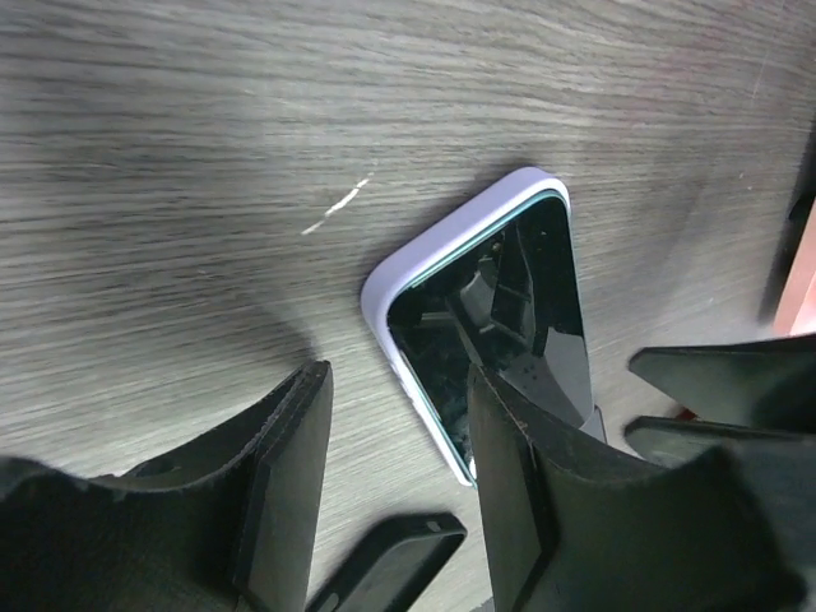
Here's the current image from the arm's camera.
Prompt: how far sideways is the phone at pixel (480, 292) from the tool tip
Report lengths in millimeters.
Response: Right 26 mm.

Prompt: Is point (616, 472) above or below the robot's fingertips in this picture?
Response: Below.

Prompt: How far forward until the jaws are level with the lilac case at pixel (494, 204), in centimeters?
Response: 3.5 cm.

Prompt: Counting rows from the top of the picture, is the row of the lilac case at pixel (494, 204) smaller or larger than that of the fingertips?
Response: Smaller.

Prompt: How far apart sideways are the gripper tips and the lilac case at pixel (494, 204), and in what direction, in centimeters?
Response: Right 2.8 cm.

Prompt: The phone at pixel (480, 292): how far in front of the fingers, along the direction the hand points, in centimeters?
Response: 2.3 cm.

